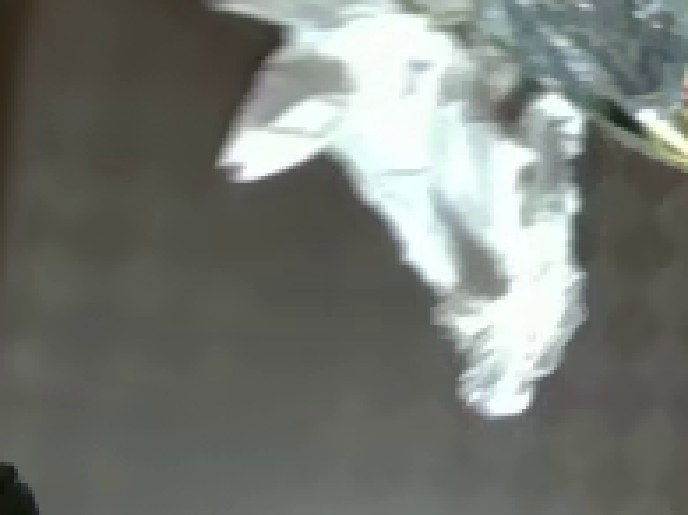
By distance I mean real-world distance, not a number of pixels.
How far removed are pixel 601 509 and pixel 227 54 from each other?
0.13m

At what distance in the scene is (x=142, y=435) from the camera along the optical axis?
0.25m

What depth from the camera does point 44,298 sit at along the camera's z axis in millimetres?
243

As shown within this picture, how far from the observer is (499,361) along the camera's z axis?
0.22 m

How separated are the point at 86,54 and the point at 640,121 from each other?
0.11m

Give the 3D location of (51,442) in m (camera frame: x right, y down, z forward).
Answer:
(-0.058, 0.036, 0.247)

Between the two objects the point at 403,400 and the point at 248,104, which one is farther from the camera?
the point at 403,400

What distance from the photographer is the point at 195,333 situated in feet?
0.81

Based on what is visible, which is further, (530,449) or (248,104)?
(530,449)

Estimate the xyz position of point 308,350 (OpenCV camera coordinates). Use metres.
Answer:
(-0.007, 0.019, 0.250)

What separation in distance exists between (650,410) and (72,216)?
0.436 ft

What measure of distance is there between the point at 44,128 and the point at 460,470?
0.374 ft

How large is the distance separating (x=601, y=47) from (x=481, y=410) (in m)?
0.09

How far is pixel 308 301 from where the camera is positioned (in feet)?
0.82

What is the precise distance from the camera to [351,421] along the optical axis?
0.25 metres

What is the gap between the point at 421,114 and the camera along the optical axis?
0.20 metres

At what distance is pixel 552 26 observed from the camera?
201 millimetres

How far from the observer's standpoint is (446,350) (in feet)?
0.83

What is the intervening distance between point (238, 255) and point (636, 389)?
0.309 feet

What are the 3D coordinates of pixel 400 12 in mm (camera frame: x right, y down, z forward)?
(10, -44, 201)

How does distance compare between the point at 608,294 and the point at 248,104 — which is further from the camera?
the point at 608,294
